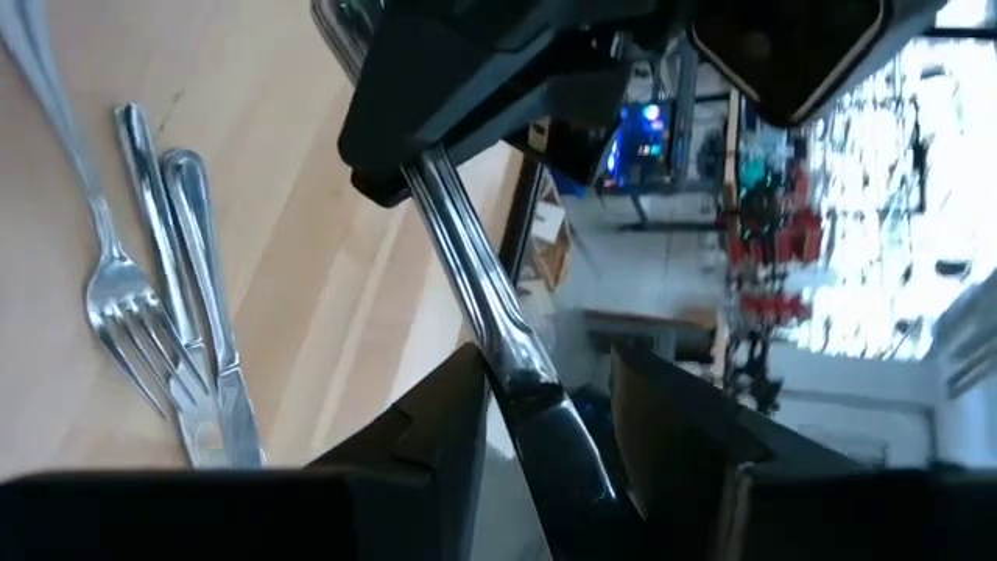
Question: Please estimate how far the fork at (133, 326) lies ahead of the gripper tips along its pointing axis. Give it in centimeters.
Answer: Estimated 10.5 cm.

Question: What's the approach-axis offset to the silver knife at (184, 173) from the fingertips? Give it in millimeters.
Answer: About 146 mm along the axis.

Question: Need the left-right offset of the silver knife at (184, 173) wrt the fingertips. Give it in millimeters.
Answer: About 161 mm to the left.

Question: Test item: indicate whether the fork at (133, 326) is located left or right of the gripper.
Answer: My answer: left.

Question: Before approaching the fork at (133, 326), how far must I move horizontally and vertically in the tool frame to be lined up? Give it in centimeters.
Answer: It's 17.3 cm to the left and 4.3 cm down in the gripper's frame.

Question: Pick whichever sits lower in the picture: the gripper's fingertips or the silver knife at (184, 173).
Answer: The gripper's fingertips are lower in the picture.

